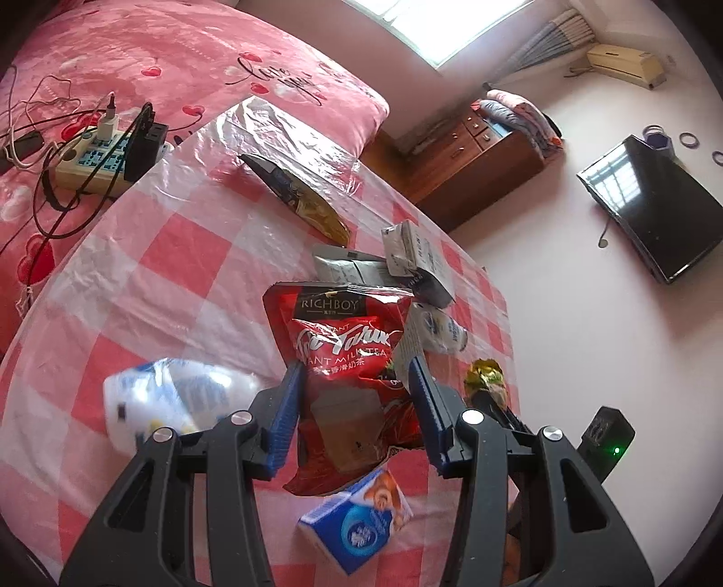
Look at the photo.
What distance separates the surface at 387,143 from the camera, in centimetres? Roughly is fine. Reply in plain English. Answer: Approximately 229 cm.
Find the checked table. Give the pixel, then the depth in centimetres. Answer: 181,253, 17 cm
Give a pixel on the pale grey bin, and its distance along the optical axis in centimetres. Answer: No pale grey bin in view, so I can't say.
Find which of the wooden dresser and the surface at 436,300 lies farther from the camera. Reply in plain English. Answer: It's the wooden dresser.
